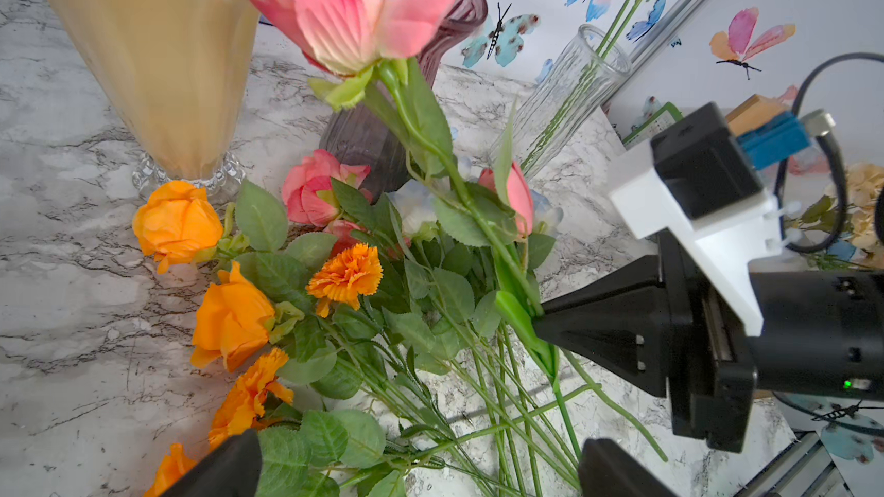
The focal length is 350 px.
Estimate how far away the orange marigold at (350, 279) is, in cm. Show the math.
Physical size ≈ 5.8 cm
Edge pixels: (316, 297), (380, 265)
Size in pixels = √((380 − 316)² + (297 − 265)²) = 72 px
Distance = focal length × physical size ÷ size in pixels = 350 × 5.8 ÷ 72 = 28.2 cm
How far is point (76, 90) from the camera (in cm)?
33.1
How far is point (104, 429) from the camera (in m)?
0.238
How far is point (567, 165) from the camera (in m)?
0.625
